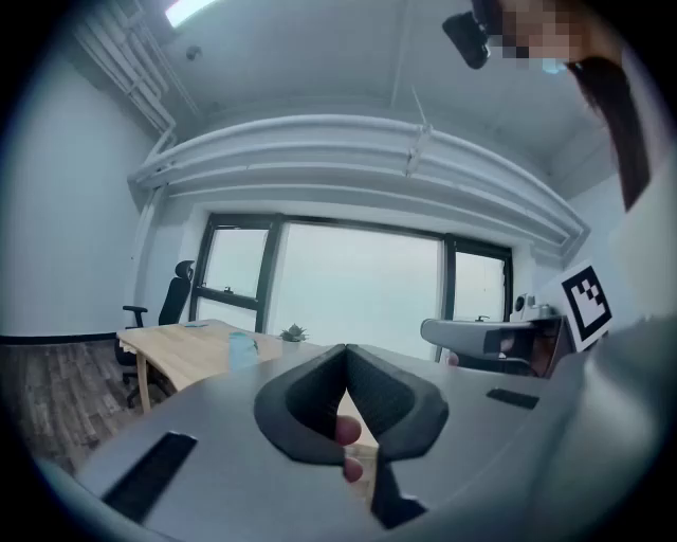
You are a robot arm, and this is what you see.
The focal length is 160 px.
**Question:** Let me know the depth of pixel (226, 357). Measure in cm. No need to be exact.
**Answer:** 59 cm.

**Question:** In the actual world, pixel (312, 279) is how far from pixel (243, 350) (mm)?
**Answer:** 954 mm.

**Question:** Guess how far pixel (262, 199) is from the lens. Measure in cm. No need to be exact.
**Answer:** 122 cm.

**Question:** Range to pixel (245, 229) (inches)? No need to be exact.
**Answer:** 59 in.

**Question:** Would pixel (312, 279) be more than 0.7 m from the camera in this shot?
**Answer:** Yep.

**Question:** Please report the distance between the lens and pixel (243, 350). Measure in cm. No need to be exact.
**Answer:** 53 cm.

